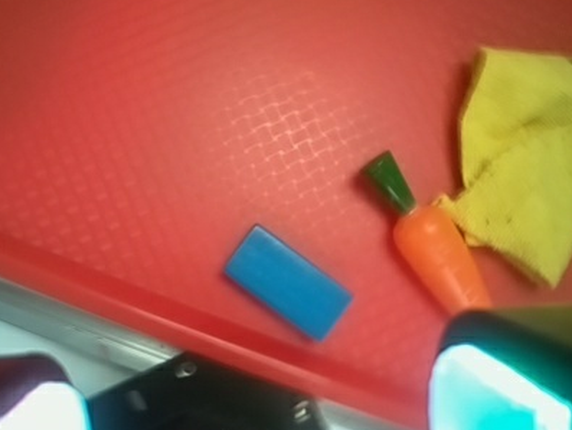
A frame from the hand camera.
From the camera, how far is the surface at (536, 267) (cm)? 25 centimetres
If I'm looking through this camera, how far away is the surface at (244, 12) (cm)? 25 centimetres
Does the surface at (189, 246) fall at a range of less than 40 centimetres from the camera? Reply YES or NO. YES
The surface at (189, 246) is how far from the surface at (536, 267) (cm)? 18 centimetres
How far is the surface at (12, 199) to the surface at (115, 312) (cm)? 8 centimetres
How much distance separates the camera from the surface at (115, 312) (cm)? 22 centimetres
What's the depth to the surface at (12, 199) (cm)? 23 centimetres
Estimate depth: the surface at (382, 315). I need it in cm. 25 centimetres
